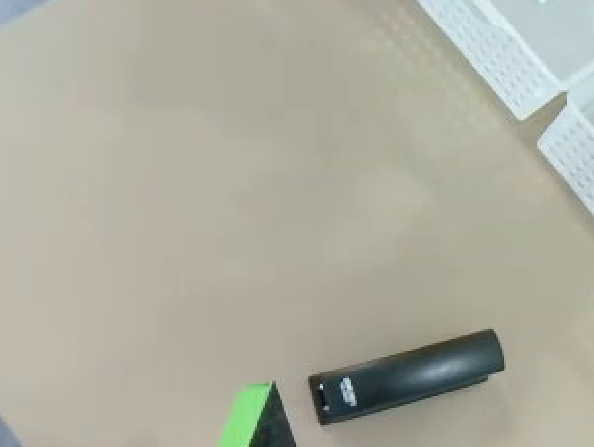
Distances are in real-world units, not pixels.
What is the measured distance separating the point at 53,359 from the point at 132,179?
0.429 feet

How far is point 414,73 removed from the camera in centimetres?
54.1

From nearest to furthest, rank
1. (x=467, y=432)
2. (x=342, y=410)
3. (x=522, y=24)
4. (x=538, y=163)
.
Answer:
(x=342, y=410) → (x=467, y=432) → (x=538, y=163) → (x=522, y=24)

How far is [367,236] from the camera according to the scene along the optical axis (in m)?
0.490

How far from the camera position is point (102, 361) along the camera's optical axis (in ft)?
1.420

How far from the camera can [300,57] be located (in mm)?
528

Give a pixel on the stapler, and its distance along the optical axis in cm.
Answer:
(404, 375), 41.7 cm

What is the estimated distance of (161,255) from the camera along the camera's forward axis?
0.461 metres

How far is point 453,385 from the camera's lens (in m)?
0.420

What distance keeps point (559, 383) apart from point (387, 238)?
0.163 m

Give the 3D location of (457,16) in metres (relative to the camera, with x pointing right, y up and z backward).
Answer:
(0.123, 0.162, -0.529)

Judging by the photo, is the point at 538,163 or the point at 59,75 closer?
the point at 59,75

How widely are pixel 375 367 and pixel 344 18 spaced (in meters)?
0.279

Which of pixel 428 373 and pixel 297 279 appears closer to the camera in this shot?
pixel 428 373

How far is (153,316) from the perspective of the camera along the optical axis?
44.8 cm

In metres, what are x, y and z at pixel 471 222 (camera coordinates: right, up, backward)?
(0.126, 0.000, -0.506)

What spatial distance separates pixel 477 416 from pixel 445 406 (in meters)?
0.023

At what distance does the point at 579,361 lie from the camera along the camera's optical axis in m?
0.483
